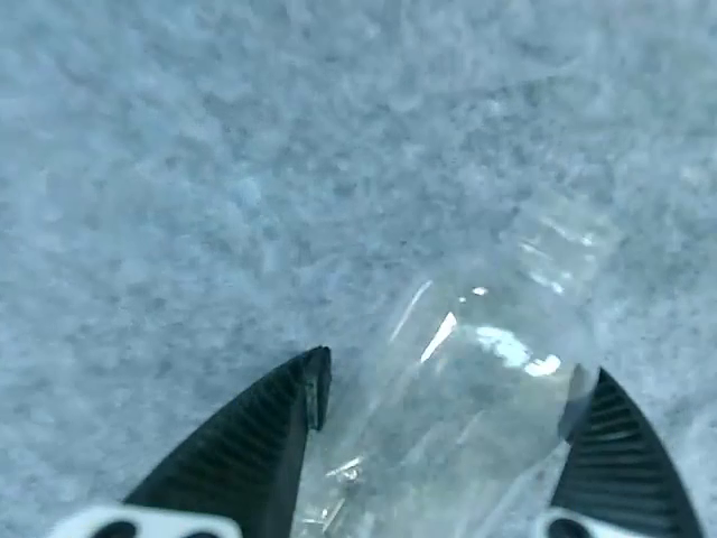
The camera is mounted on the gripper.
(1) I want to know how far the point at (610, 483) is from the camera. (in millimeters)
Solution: 84
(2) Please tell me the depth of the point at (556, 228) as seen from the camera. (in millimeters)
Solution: 111
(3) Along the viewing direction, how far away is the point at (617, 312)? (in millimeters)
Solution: 116
